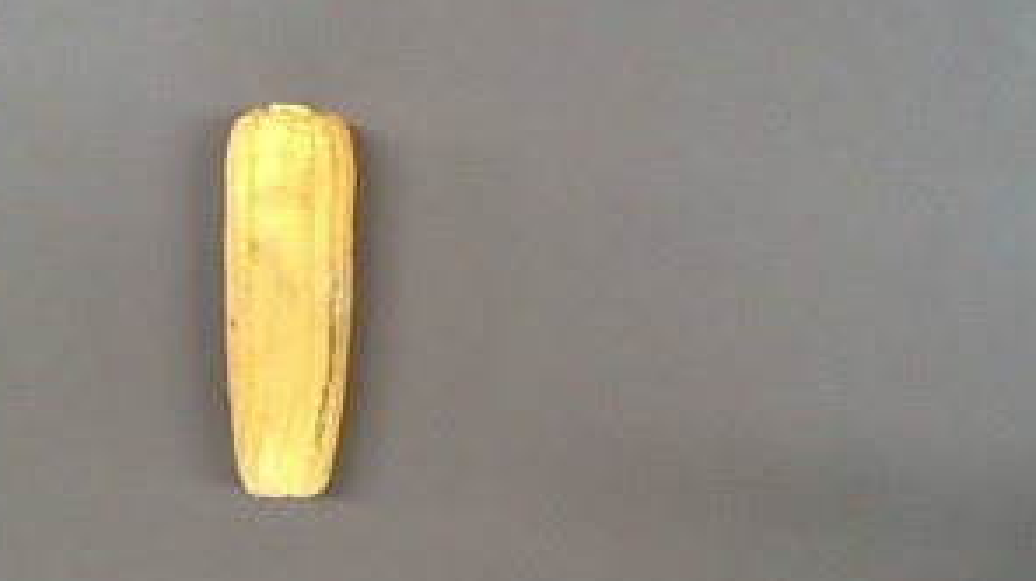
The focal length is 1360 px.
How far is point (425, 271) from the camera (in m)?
0.562
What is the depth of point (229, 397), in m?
0.539
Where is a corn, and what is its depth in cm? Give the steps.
Pixel: (285, 155)
Endpoints: (290, 106), (290, 495)
Size in the image = 495 - 106 = 389 px
Real size ≈ 15.1 cm
Depth = focal length × real size / size in the image = 1360 × 15.1 / 389 = 52.8 cm
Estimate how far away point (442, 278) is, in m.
0.563
